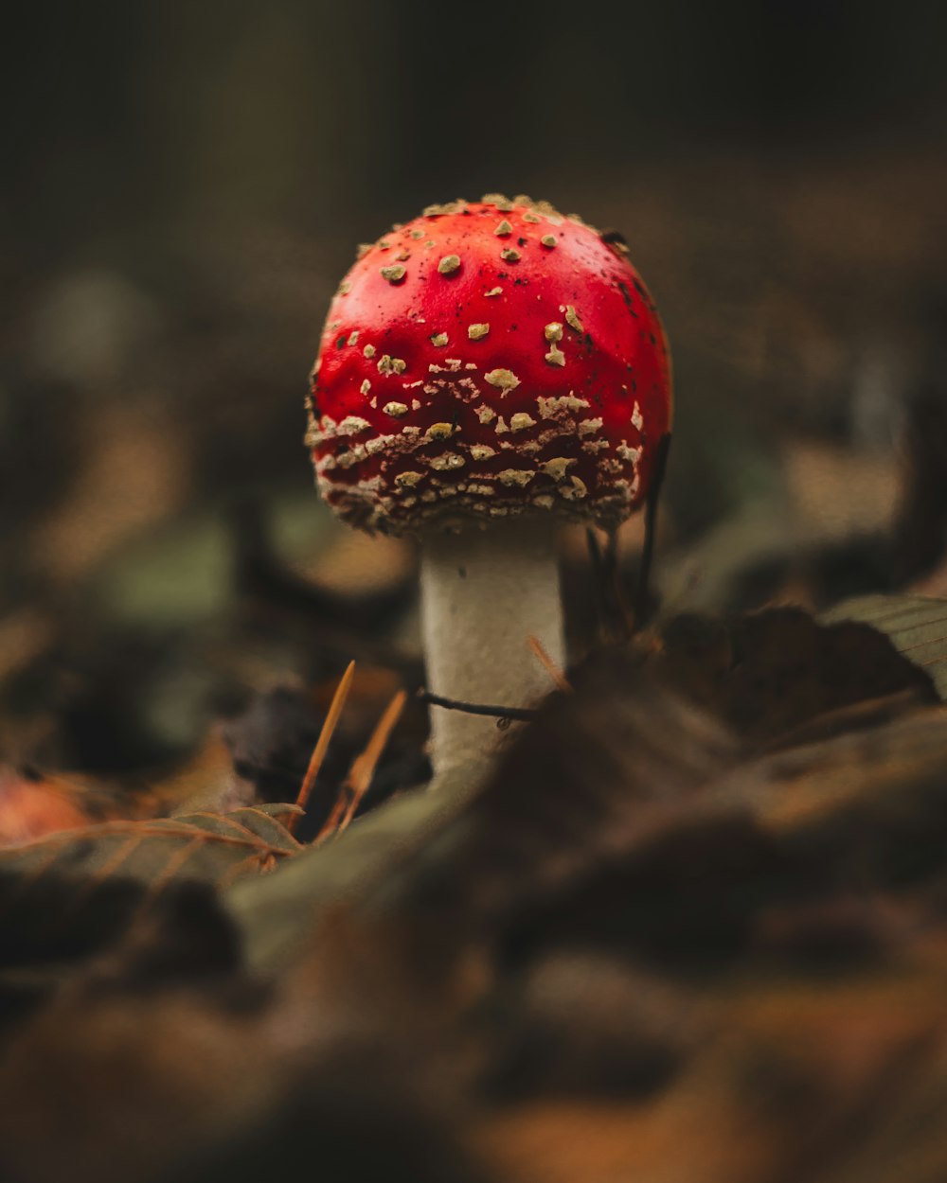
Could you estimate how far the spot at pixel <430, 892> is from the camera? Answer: around 14.2 centimetres
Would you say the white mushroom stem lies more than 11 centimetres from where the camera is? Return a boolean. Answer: true
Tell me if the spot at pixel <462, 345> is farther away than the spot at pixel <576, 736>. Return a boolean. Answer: true
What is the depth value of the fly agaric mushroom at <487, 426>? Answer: around 21.7 centimetres
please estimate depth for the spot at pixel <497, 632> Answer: around 23.9 centimetres
